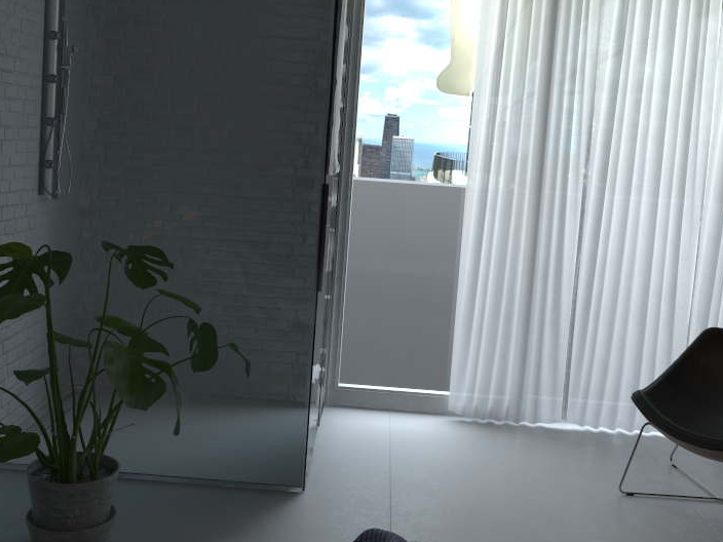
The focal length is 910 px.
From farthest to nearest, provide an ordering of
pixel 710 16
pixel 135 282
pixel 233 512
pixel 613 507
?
pixel 710 16 → pixel 613 507 → pixel 233 512 → pixel 135 282

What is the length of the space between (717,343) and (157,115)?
2749 millimetres

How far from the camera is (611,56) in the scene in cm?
461

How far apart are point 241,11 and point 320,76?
0.40 meters

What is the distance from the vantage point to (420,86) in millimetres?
4754

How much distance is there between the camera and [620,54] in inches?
178

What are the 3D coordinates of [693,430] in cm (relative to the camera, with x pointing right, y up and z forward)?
(145, -69, 400)

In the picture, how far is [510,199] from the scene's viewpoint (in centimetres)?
467

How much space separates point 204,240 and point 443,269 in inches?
65.2

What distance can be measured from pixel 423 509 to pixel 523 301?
58.3 inches

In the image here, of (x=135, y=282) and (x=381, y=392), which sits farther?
(x=381, y=392)

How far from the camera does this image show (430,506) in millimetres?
3737

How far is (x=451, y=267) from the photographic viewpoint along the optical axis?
4.89 metres

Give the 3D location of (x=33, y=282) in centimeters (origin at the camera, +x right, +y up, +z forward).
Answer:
(-114, -4, 316)

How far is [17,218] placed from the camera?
3648 mm

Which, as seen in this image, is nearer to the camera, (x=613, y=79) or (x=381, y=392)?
(x=613, y=79)

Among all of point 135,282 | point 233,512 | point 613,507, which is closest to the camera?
point 135,282

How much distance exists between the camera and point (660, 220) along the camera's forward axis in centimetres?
473

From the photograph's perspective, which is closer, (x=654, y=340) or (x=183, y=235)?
(x=183, y=235)

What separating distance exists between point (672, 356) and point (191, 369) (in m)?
2.57

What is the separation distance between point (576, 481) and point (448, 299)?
123cm

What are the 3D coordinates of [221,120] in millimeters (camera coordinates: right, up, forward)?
(-556, 597, 3566)

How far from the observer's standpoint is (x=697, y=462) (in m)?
4.50
